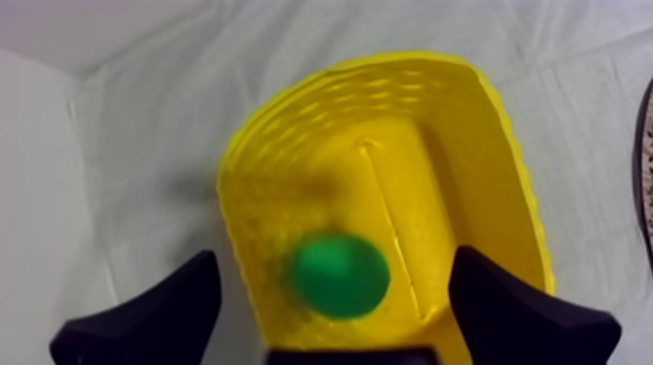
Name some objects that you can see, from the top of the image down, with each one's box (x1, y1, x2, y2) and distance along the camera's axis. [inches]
1. yellow plastic basket: [218, 51, 554, 365], 13.1 in
2. dark-rimmed speckled object: [633, 80, 653, 268], 10.5 in

